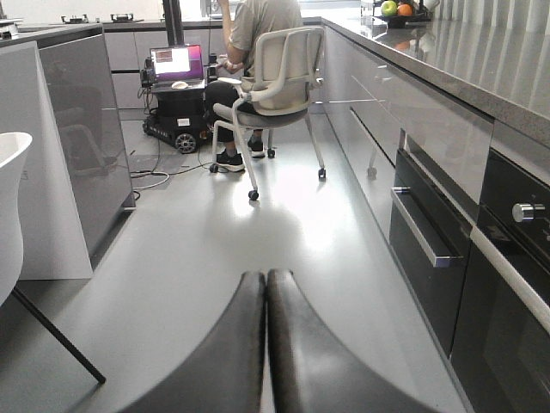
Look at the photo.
1. Guess how far the laptop near (174, 63) is from the lens.
~3.1 m.
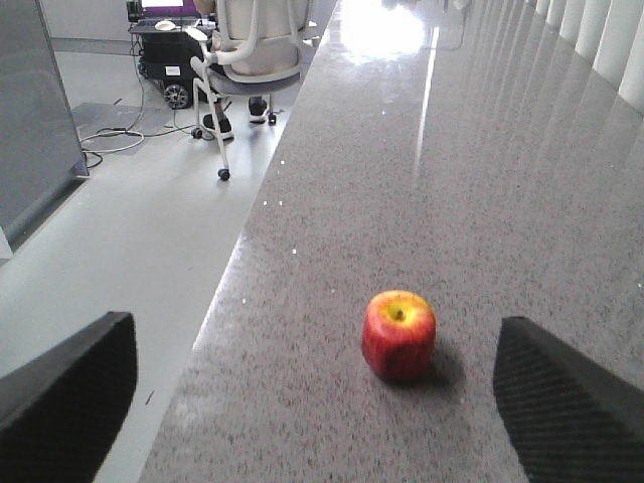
2. Guess how far the apple near (399, 335) is from the lens.
~0.4 m.
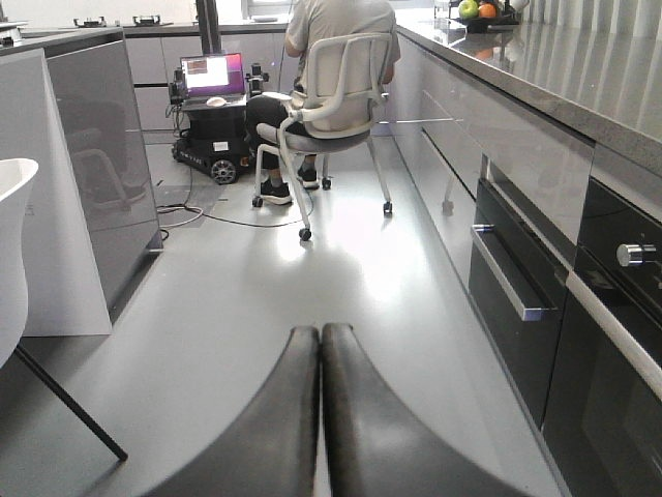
3. Guess how far the white chair near (337, 98) is from the lens.
~2.2 m.
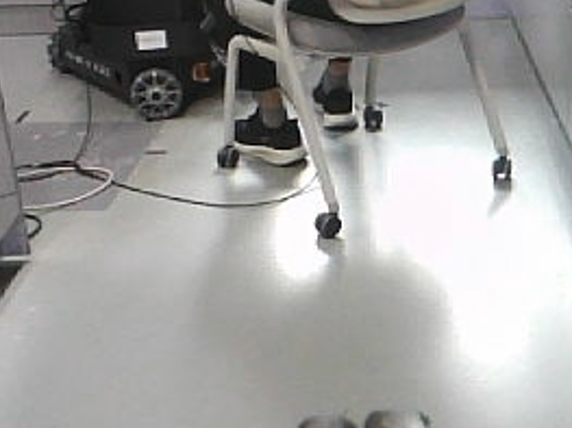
4. Guess how far pixel (449, 383) is from the lens.
~1.8 m.
